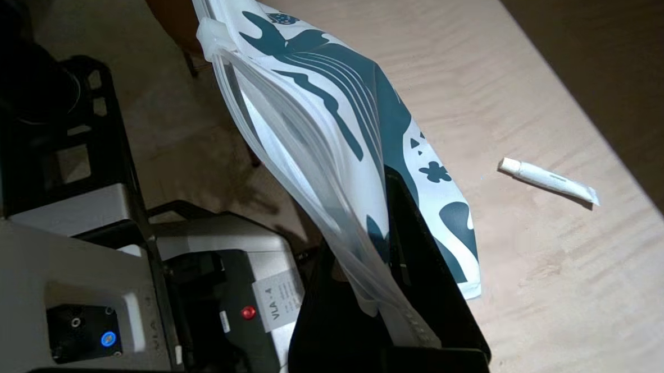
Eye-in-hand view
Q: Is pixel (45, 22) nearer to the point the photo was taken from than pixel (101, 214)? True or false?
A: False.
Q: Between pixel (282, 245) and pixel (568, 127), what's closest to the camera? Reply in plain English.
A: Going with pixel (568, 127).
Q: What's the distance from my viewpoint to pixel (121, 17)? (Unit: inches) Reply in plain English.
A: I'd estimate 54.1 inches.
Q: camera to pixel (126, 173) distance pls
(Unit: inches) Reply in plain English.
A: Around 19.5 inches.
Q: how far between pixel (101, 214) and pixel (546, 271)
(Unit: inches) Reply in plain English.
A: Best guess: 19.4 inches.
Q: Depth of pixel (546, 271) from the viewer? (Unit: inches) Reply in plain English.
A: 10.0 inches, roughly.
